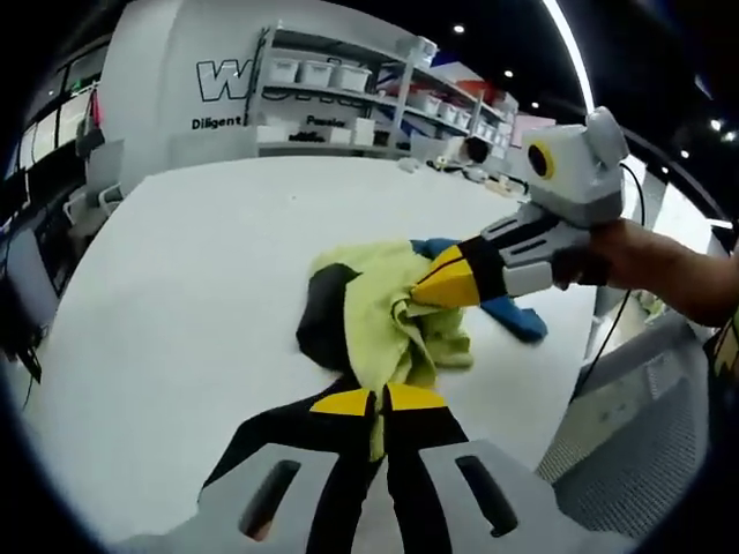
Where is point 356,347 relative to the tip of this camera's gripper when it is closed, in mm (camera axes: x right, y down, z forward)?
(-10, -1, 38)

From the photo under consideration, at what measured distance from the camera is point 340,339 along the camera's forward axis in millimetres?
198

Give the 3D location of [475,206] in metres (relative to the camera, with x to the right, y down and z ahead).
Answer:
(0.343, -0.240, 0.764)

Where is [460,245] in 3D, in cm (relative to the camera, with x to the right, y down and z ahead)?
(6.8, -2.5, 18.6)

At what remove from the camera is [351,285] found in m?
0.228

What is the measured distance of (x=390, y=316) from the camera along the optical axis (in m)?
0.177

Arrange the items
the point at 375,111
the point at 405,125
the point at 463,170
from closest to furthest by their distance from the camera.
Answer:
1. the point at 463,170
2. the point at 375,111
3. the point at 405,125

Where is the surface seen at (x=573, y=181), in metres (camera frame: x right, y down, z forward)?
(0.115, -0.055, 0.099)

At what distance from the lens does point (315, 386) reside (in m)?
0.174

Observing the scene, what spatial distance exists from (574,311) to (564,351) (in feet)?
0.487

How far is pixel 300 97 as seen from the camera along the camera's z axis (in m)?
2.084

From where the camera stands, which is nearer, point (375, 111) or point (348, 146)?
point (348, 146)

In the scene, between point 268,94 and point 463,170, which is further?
point 268,94

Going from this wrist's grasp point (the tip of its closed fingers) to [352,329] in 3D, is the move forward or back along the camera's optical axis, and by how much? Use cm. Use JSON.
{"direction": "forward", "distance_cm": 5.5}

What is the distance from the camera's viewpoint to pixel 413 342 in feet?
0.547

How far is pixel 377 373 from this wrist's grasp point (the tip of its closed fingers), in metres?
0.016

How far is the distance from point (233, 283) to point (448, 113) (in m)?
3.524

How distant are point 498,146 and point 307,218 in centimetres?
484.9

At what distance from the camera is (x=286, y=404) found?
154mm

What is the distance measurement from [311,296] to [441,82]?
341.1 centimetres

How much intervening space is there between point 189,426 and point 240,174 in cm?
71.9

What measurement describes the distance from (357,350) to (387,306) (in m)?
0.046

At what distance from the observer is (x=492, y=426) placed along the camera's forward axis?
0.528 ft

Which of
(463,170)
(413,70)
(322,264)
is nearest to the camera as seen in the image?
(322,264)

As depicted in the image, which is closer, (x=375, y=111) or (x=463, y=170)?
(x=463, y=170)

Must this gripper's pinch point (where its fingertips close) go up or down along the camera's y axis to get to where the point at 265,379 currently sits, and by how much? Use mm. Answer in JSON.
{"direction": "down", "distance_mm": 31}

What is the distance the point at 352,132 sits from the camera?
2.257 metres
